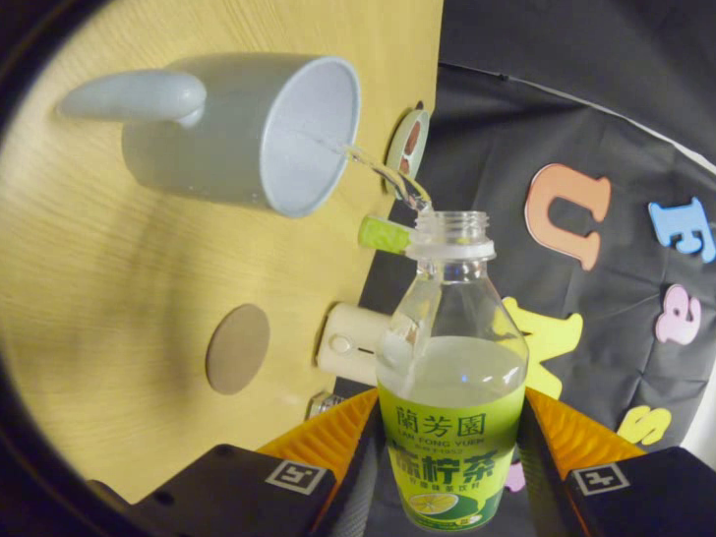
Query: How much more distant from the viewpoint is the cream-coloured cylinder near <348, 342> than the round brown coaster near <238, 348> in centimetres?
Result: 15.7 centimetres
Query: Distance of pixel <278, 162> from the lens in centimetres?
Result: 11.4 centimetres
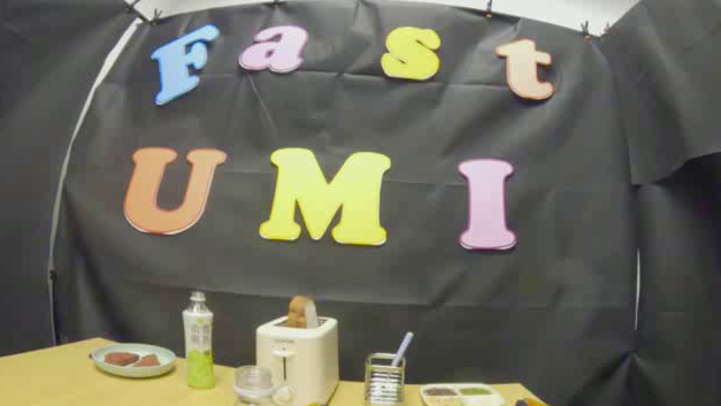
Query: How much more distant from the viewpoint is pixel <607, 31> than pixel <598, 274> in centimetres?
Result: 12.2 centimetres
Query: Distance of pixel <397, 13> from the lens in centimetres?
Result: 106.1 centimetres
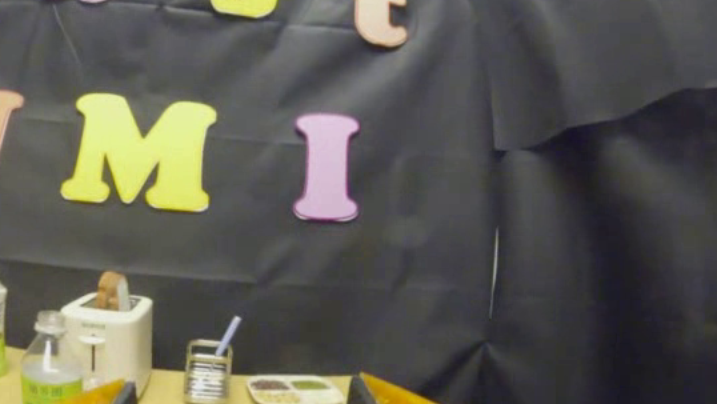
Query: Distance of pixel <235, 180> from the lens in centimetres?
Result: 84.6 centimetres
